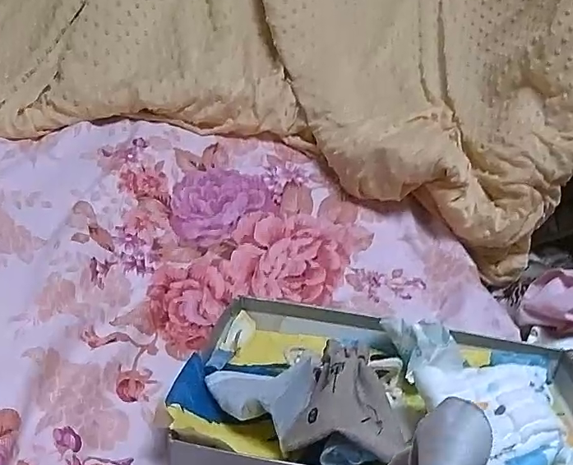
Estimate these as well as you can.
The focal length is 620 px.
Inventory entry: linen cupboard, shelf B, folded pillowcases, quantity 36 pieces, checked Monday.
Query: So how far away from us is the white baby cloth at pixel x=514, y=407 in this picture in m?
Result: about 0.446 meters
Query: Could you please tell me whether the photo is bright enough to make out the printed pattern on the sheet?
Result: Yes, it's bright enough.
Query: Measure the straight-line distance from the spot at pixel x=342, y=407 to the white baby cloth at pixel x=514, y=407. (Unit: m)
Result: about 0.138 meters
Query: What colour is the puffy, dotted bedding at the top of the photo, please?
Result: Pale yellow or beige.
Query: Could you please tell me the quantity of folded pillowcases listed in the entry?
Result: 36 pieces.
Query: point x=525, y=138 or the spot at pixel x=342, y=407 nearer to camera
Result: the spot at pixel x=342, y=407
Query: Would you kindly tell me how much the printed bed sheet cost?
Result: I can't tell from the photo.
